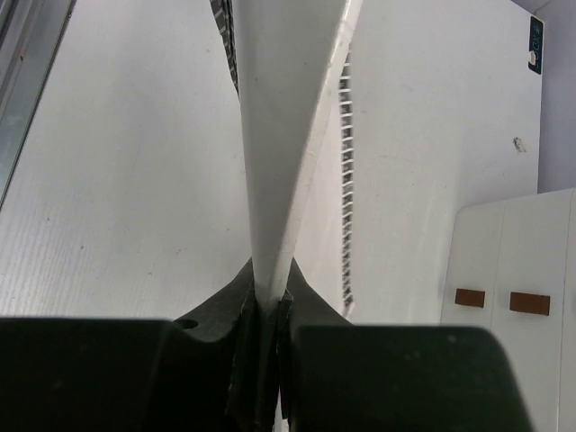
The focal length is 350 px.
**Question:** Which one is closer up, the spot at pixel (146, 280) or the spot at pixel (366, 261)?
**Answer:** The spot at pixel (146, 280).

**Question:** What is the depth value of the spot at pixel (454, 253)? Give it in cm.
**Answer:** Roughly 49.0 cm.

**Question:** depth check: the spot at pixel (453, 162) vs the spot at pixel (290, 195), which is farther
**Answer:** The spot at pixel (453, 162).

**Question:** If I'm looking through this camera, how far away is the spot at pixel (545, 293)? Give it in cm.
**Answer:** Roughly 36.4 cm.

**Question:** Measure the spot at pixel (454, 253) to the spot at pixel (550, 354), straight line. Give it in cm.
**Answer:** Roughly 17.1 cm.

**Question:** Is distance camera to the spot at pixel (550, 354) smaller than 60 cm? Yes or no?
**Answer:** Yes.

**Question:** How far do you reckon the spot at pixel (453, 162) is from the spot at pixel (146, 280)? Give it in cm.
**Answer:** Roughly 44.8 cm.

